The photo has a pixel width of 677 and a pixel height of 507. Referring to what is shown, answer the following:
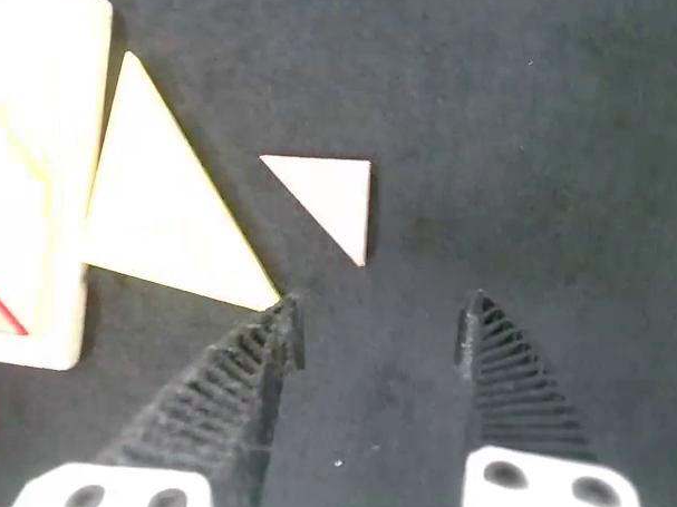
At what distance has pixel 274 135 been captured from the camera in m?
0.170

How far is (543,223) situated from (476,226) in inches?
0.94

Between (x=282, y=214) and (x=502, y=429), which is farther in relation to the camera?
(x=282, y=214)

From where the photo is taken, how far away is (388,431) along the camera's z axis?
186 millimetres

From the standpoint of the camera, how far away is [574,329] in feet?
0.604

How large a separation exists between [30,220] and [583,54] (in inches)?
7.66

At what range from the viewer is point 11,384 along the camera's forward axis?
0.178 meters

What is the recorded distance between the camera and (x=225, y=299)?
173mm

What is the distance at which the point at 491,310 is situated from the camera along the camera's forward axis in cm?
11.7

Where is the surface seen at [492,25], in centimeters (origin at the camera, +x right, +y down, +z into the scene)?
(5.1, -7.6, 16.9)

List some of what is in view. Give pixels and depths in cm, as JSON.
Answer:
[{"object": "small pale triangle", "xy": [329, 198], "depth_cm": 17.0}, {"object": "yellow triangle", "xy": [157, 220], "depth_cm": 16.9}]

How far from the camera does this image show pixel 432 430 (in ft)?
0.614

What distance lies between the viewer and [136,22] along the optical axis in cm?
16.3

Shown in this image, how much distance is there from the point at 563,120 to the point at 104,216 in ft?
0.521

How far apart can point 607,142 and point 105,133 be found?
17.0 cm

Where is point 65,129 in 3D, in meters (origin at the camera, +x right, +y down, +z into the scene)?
(-0.090, -0.041, 0.167)

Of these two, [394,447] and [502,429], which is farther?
[394,447]
